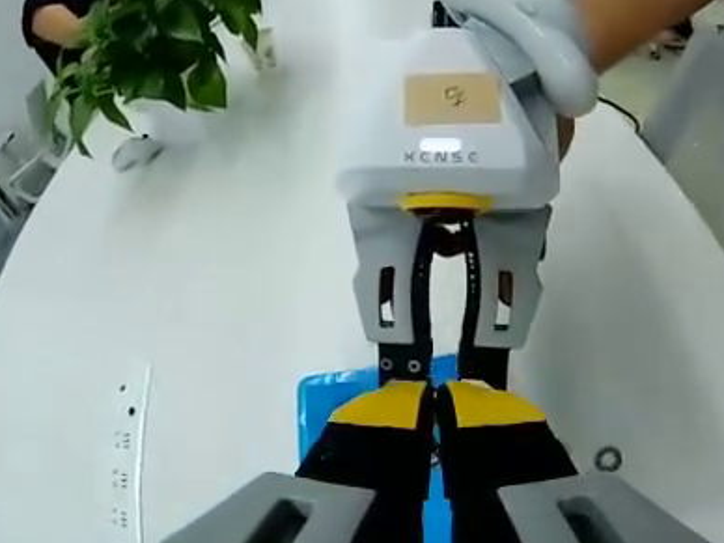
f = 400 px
Looking at this photo, what's the depth of the surface at (288, 308) (centimetres)? No need to be exact.
Answer:
36 cm
Looking at this photo, what's the depth of the surface at (264, 422) (centimetres)? No need to be exact.
Answer:
30 cm
Looking at this photo, what's the depth of the surface at (327, 247) (centimetres)? No need to be exact.
Answer:
39 cm
Looking at this photo, what's the depth of the surface at (495, 202) (centimetres)? No need to be exact.
Answer:
10 cm
Looking at this photo, what's the depth of the surface at (415, 79) (centimetres)? No need to be exact.
Answer:
9 cm
